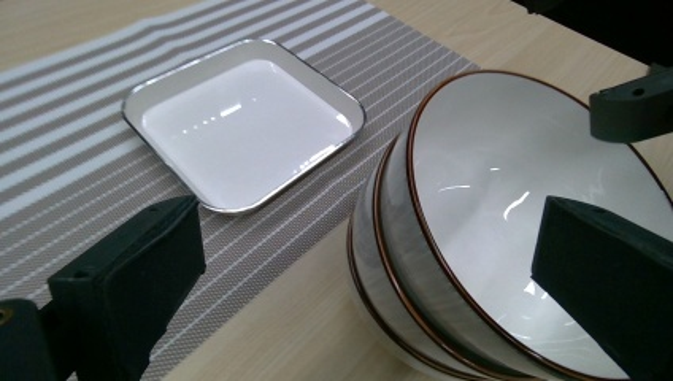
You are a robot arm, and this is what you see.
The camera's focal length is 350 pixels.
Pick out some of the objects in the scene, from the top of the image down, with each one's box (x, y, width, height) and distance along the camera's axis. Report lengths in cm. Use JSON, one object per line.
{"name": "gray striped placemat", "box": [0, 0, 476, 379], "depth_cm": 24.9}
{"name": "white square tray", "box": [122, 40, 243, 174], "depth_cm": 28.8}
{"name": "white bowl", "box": [381, 71, 292, 308], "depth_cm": 17.6}
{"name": "white bowl", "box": [348, 144, 135, 235], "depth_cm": 13.9}

